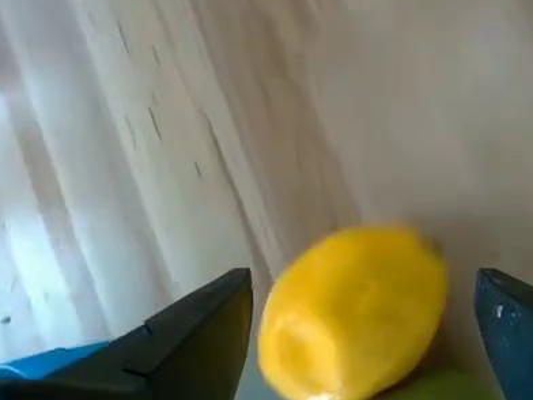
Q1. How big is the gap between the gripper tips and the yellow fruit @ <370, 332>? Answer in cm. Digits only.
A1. 1.1

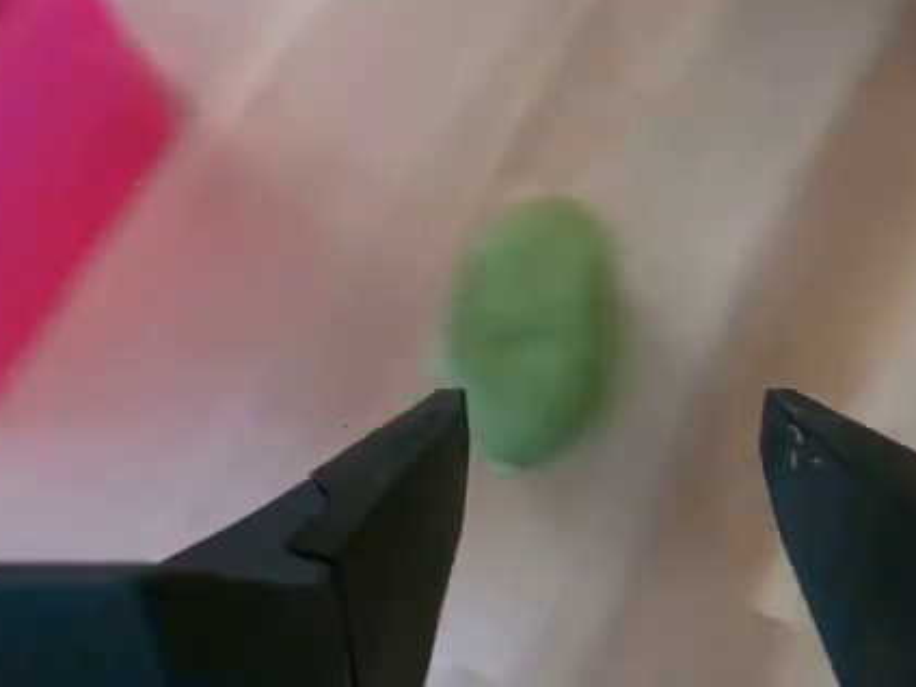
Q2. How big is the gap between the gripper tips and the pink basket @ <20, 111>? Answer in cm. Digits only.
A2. 12.7

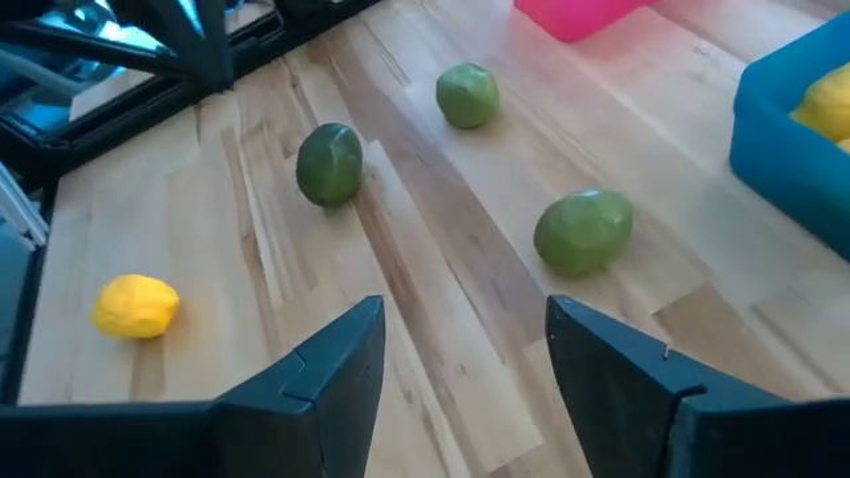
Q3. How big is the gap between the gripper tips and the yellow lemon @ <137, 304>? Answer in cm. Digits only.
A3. 30.9

